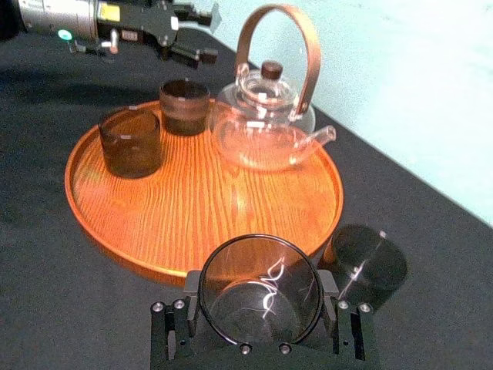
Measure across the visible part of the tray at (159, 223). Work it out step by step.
Physical size: about 28.6 cm
Opposite edges: (69, 202), (340, 213)
Size in pixels = sqrt((340 - 69)^2 + (213 - 202)^2) = 271 px
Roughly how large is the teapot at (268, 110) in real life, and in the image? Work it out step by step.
Physical size: about 18.9 cm
Opposite edges: (251, 15), (280, 170)
Size in pixels = sqrt((280 - 251)^2 + (170 - 15)^2) = 158 px
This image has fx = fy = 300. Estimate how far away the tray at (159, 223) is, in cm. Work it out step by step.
Distance from the camera = focal length * physical size / size in pixels = 300 * 28.6 / 271 = 31.7 cm
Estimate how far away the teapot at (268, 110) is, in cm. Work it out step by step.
Distance from the camera = focal length * physical size / size in pixels = 300 * 18.9 / 158 = 35.9 cm
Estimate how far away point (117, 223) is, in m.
0.303
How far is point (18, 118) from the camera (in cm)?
42.2
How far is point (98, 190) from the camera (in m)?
0.333
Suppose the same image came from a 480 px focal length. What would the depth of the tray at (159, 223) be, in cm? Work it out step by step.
Distance from the camera = focal length * physical size / size in pixels = 480 * 28.6 / 271 = 50.7 cm
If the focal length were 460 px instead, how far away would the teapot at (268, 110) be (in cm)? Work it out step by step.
Distance from the camera = focal length * physical size / size in pixels = 460 * 18.9 / 158 = 55.0 cm
